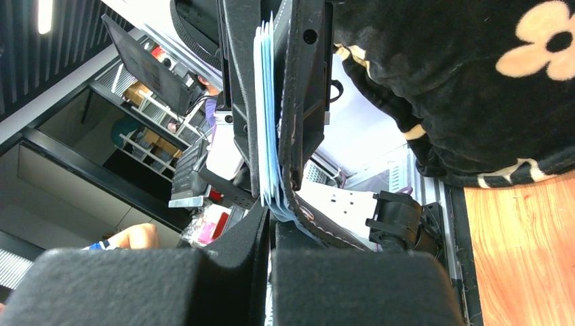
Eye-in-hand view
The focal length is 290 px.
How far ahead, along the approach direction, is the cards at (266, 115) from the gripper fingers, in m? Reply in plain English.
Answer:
Counting only the direction the gripper points, the cards at (266, 115) is ahead of the jaw tips by 0.017 metres.
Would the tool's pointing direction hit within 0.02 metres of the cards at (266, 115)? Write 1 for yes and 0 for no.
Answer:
0
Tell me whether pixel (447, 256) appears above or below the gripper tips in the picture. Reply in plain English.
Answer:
Pixel (447, 256) appears below the gripper tips in the picture.
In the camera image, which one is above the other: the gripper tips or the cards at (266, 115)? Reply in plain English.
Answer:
In the camera image, the cards at (266, 115) is above the gripper tips.
